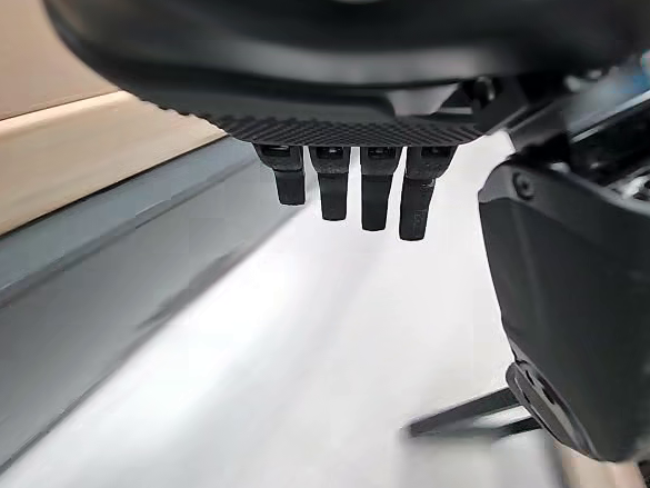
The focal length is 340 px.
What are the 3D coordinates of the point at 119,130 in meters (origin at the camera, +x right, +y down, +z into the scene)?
(-0.112, -0.062, 0.195)

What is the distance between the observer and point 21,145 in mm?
157

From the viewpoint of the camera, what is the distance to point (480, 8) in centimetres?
4.5

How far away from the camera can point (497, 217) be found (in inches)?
2.94

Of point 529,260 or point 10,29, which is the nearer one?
point 529,260

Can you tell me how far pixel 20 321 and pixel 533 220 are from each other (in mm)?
289

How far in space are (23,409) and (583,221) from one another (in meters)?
0.328

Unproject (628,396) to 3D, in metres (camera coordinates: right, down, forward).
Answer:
(0.075, 0.038, 0.078)

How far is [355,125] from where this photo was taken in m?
0.071

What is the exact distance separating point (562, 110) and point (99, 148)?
21.4cm

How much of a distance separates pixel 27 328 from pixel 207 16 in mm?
275

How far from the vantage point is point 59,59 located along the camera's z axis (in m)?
0.146

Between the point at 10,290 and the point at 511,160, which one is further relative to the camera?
the point at 10,290

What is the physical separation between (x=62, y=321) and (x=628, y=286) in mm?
326

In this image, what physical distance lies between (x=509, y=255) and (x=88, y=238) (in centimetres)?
22.0

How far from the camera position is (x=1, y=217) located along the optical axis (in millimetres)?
169

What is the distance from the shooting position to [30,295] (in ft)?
0.658

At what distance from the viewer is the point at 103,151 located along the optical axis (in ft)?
0.640

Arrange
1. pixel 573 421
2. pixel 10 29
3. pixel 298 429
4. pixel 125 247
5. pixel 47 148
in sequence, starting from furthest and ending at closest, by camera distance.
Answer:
pixel 298 429 → pixel 125 247 → pixel 47 148 → pixel 10 29 → pixel 573 421

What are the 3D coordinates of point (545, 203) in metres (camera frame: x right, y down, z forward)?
(0.043, -0.008, 0.063)

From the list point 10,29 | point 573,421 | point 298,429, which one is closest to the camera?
point 573,421

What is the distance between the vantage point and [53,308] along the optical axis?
24.5 cm

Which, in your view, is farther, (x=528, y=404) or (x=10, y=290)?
(x=10, y=290)
